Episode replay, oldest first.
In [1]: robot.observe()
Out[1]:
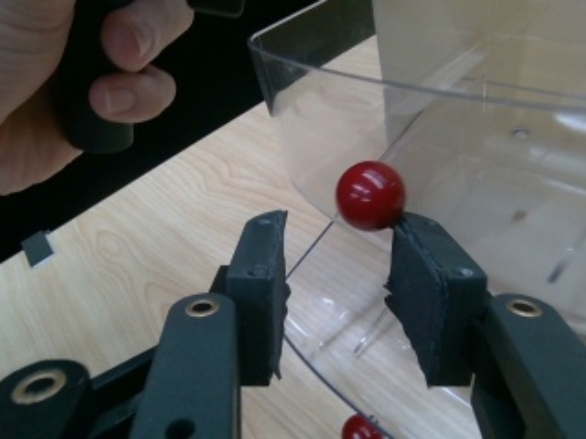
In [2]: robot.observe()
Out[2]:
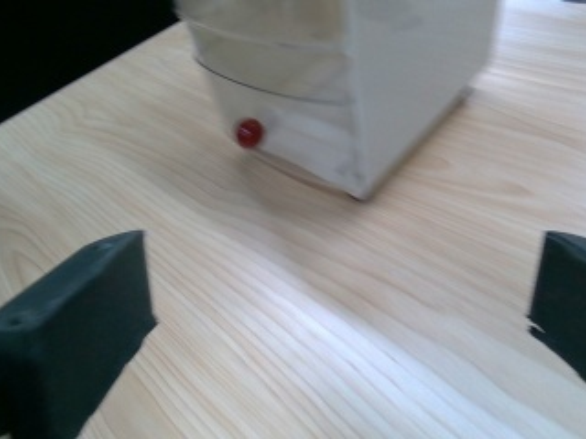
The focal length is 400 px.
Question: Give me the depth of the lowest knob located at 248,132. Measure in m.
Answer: 0.238

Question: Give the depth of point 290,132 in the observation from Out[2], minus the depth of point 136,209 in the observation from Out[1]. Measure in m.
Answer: -0.133

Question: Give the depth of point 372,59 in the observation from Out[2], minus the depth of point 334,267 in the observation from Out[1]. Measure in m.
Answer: -0.072

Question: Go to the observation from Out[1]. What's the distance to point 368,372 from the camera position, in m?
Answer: 0.208

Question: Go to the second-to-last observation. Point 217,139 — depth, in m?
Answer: 0.429

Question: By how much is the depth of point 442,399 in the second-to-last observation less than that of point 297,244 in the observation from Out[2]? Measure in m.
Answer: 0.049

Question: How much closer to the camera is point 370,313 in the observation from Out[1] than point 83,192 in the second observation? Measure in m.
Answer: 0.083

